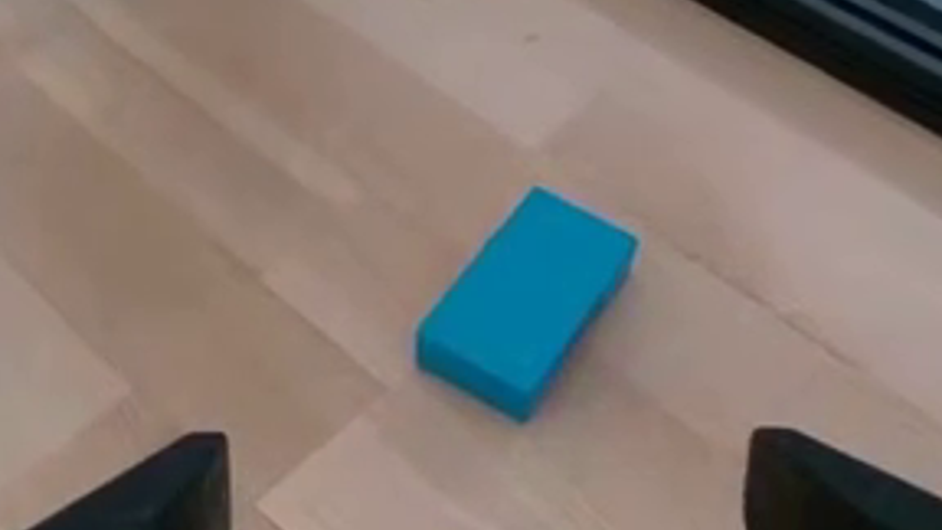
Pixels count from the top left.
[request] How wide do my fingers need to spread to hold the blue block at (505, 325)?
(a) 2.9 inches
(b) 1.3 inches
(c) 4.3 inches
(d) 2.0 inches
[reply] (b)
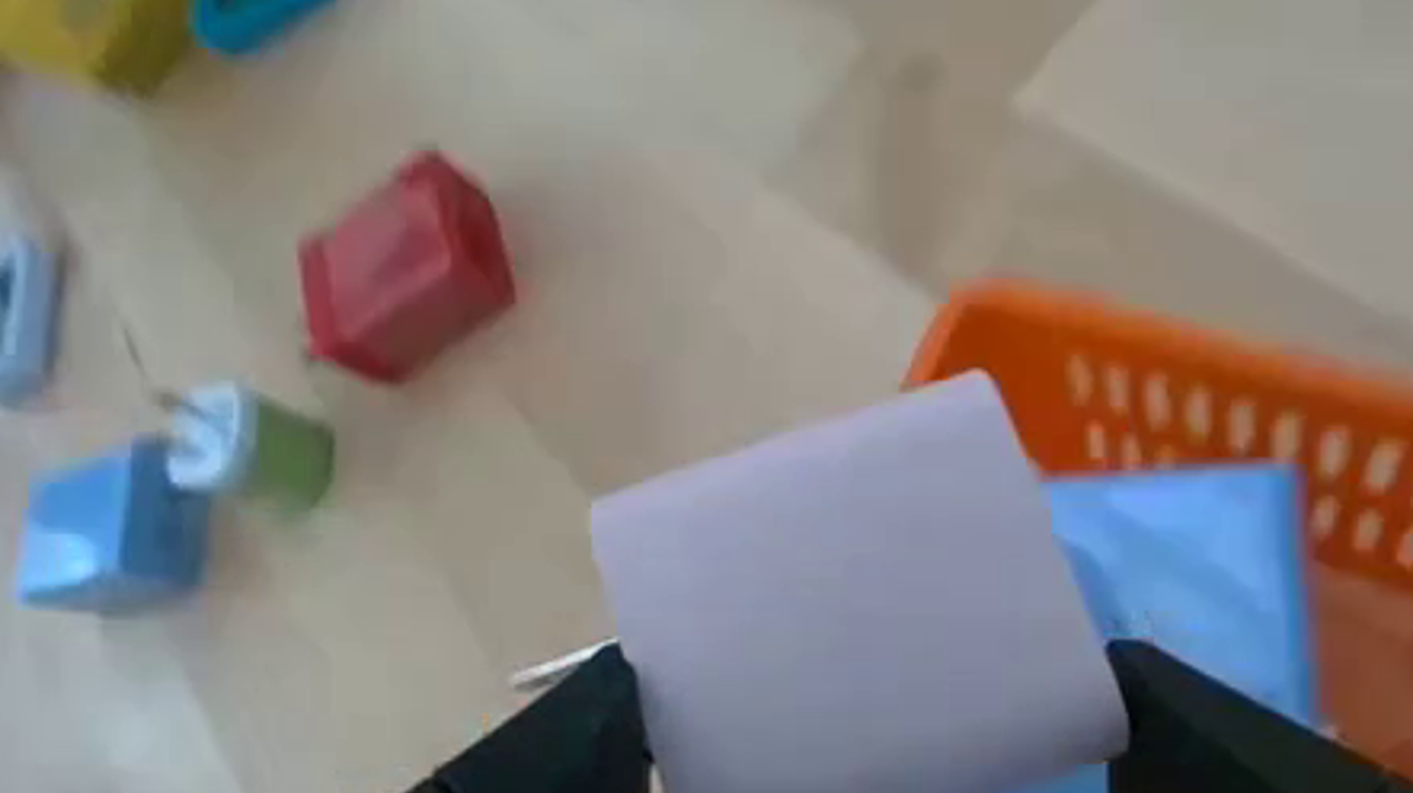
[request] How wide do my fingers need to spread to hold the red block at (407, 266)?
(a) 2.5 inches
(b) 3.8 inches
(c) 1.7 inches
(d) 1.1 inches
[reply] (a)
